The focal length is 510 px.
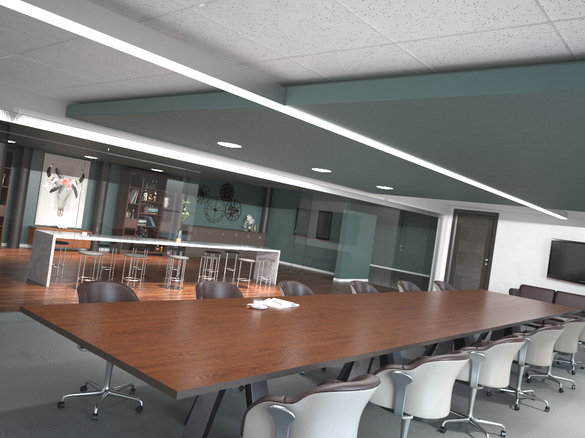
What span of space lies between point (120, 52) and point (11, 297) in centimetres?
305

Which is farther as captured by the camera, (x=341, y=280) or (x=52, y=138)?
(x=341, y=280)

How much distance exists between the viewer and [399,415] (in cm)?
275

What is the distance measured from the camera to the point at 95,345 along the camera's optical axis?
2164 mm

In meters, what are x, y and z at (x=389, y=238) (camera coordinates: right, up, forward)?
(1.93, -0.38, 10.11)

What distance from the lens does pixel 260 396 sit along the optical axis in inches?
112

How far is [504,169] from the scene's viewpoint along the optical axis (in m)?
4.30

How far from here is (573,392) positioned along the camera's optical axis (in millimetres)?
5213

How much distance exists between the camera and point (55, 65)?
354cm

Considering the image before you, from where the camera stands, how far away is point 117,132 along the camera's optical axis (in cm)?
539

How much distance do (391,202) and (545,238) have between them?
3440 millimetres

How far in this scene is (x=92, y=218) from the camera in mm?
5378

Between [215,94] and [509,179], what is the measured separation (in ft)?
9.89

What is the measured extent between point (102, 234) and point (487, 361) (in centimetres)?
402

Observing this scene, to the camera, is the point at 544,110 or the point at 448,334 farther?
the point at 448,334

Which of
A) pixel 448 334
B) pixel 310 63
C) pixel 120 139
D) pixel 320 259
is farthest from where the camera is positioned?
pixel 320 259

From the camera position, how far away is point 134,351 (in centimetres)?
216

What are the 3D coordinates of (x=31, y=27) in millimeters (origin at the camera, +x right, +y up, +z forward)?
(-1417, 1042, 2747)

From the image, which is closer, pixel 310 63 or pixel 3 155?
pixel 310 63

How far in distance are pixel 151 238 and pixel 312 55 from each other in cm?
397

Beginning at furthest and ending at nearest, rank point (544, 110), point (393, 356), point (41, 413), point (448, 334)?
point (393, 356), point (448, 334), point (41, 413), point (544, 110)

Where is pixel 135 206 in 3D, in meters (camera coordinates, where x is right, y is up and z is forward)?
(-1.78, 0.15, 5.75)

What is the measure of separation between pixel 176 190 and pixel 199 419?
378 centimetres
